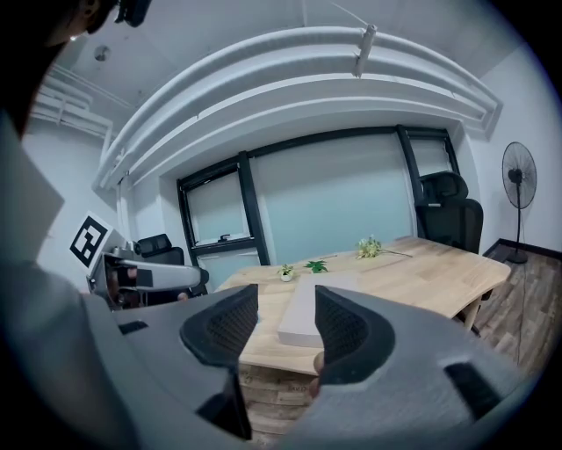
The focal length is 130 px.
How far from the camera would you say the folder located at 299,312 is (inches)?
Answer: Around 13.7 inches
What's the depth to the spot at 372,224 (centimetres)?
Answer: Around 113.2 centimetres
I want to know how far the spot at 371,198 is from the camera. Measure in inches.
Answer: Around 44.0 inches
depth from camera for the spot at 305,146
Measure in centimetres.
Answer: Around 118.2 centimetres
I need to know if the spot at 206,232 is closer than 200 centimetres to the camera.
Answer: Yes
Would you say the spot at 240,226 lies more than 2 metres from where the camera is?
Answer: No
